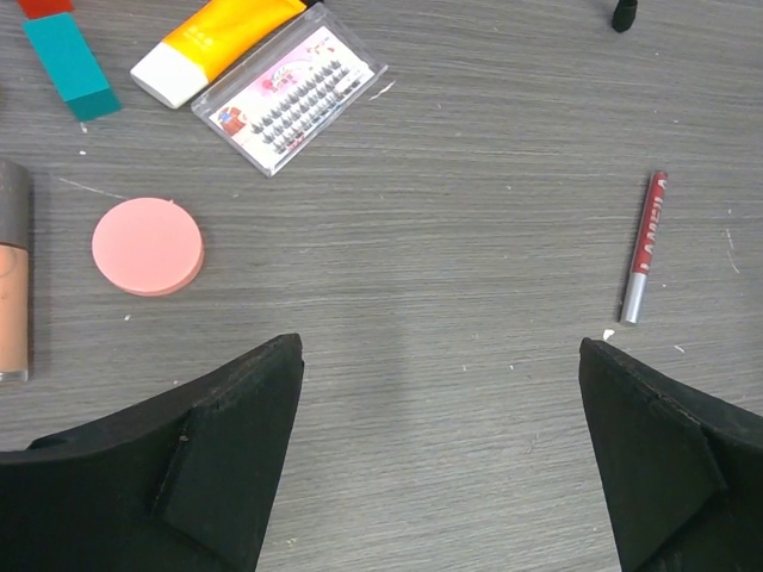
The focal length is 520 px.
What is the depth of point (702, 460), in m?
0.08
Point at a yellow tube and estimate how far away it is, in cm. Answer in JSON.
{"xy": [200, 48], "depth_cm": 31.1}
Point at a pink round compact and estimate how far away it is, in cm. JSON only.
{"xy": [148, 238], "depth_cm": 28.6}
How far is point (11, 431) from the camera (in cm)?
26.4
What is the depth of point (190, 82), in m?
0.31
